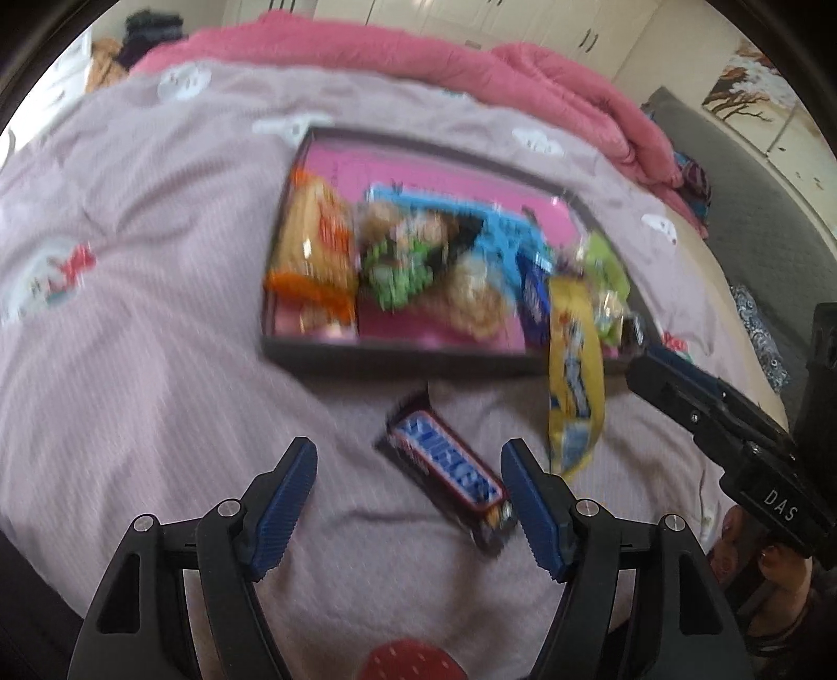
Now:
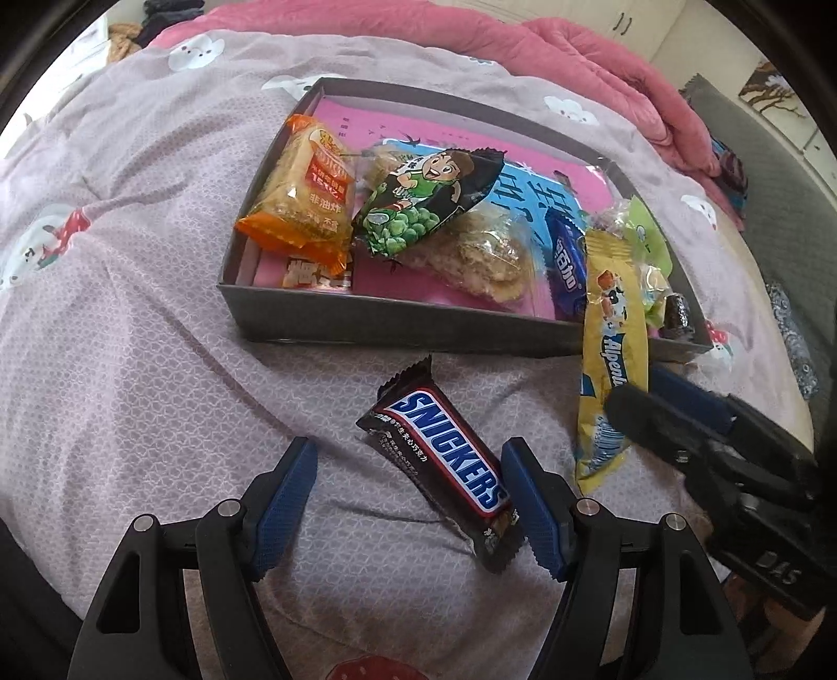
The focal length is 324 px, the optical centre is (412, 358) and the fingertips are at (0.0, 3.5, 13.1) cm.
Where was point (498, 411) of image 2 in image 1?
[485, 424]
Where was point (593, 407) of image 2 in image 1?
[560, 417]
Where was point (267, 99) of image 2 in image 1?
[261, 143]
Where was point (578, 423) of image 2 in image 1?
[549, 431]
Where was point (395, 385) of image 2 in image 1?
[400, 409]
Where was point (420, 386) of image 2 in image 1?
[419, 408]
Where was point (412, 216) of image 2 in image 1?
[412, 276]
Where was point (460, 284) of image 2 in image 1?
[447, 323]
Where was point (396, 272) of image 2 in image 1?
[394, 315]
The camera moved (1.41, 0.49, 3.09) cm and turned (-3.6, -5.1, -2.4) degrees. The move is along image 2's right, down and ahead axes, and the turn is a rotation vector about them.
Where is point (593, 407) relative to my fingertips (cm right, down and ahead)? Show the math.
In image 1: (560, 417)
Lens distortion: too large to triangulate
Depth: about 12.4 cm
Right of the camera: about 7.9 cm
Down from the camera: about 2.1 cm
From the fingertips = (right, down, depth) - fingertips = (7.9, 2.1, 12.4) - (0.0, 3.5, 13.1) = (7.9, -1.4, -0.7) cm
Is that point where the fingertips would close? no
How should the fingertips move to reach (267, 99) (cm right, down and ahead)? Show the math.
In image 1: (261, 143)
Lens distortion: too large to triangulate
Depth: about 17.0 cm
Right of the camera: about -11.2 cm
Down from the camera: about -20.0 cm
From the fingertips = (right, down, depth) - fingertips = (-11.2, -20.0, 17.0) - (0.0, 3.5, 13.1) = (-11.2, -23.5, 3.9) cm
Is that point where the fingertips would close? no
